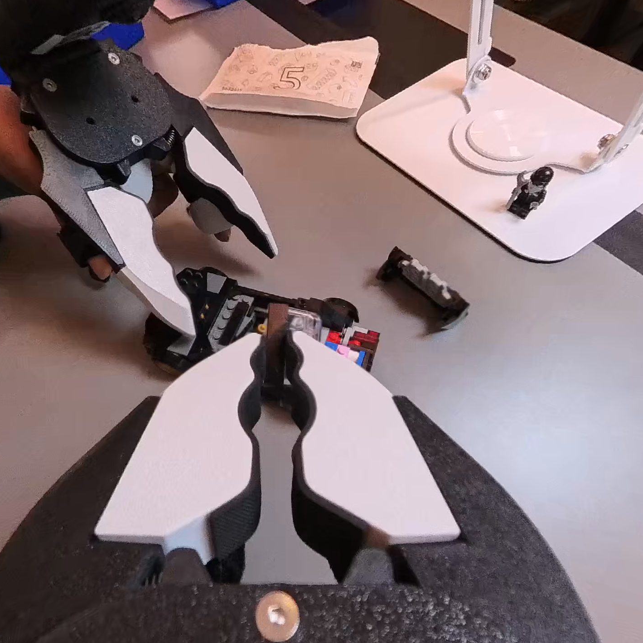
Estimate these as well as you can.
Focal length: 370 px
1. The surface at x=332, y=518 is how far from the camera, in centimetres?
6.4 centimetres
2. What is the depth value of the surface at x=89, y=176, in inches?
7.3 inches
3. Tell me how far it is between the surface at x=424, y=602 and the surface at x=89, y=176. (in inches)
8.8 inches
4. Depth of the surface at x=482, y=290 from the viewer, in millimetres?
286 millimetres
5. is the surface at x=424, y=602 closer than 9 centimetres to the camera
yep
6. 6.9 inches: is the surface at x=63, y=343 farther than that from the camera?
yep
